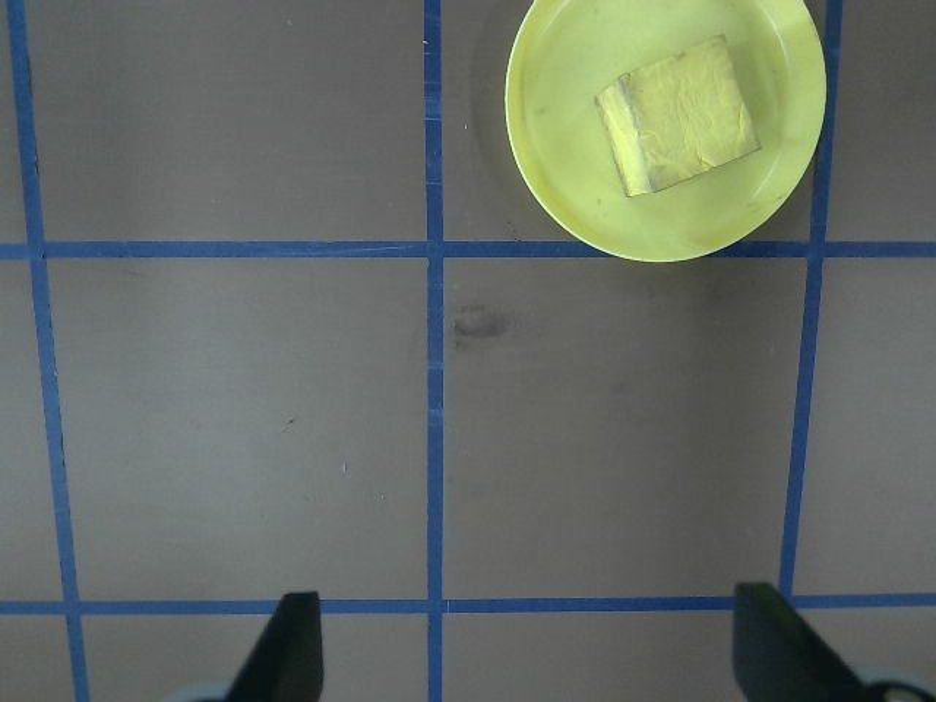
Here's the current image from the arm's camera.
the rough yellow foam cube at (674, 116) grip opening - 72mm
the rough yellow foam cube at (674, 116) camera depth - 342mm
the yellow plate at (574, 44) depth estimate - 392mm
